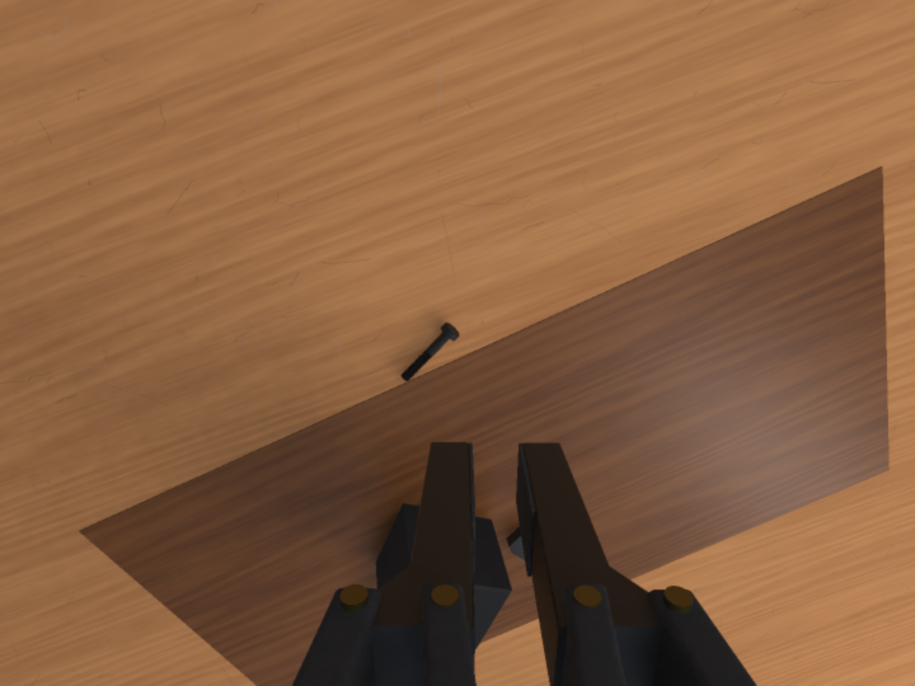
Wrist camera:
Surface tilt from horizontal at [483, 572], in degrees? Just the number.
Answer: 90
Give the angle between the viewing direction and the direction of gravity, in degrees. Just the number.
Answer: 30
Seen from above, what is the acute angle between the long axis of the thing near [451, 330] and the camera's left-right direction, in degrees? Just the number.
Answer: 46
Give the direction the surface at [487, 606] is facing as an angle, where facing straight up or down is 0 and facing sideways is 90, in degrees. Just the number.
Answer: 0
